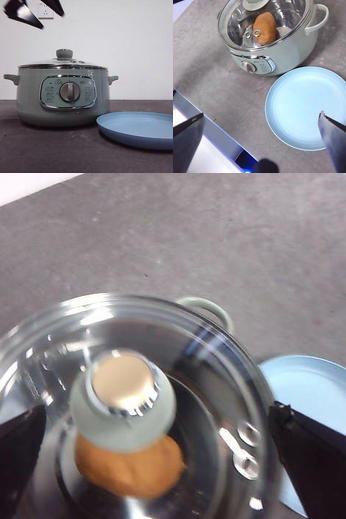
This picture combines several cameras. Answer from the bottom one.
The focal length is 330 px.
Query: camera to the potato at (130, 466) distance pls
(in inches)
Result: 10.5 inches from the camera.
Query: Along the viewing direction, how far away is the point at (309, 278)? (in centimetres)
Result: Approximately 56.7 centimetres.
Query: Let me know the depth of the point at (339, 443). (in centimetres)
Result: I'd estimate 9.8 centimetres.
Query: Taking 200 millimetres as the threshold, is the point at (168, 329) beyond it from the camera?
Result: yes
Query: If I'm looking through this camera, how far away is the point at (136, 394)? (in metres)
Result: It's roughly 0.206 metres from the lens.
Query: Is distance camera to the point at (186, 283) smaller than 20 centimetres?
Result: no
